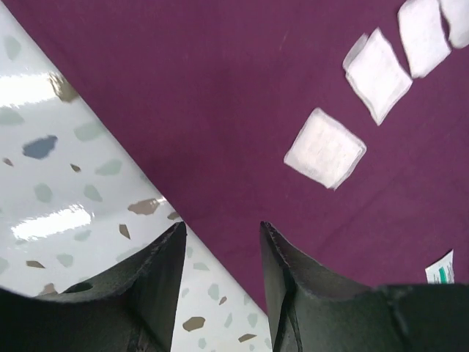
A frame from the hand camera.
The side offset from the fingertips to the cloth near (206, 87) works out to 0.5 inches left.
The cloth near (206, 87) lies ahead of the gripper tips, along the gripper axis, by 3.7 inches.
